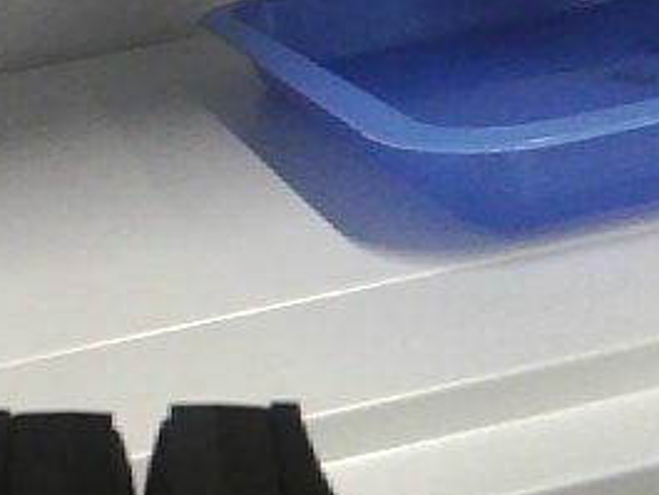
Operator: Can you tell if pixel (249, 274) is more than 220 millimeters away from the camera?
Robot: Yep
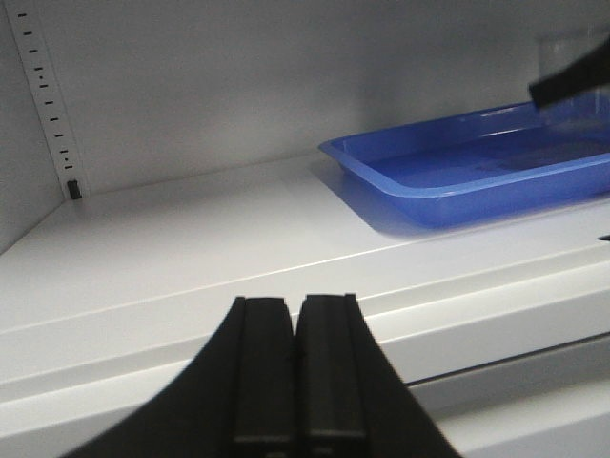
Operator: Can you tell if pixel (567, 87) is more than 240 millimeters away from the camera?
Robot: Yep
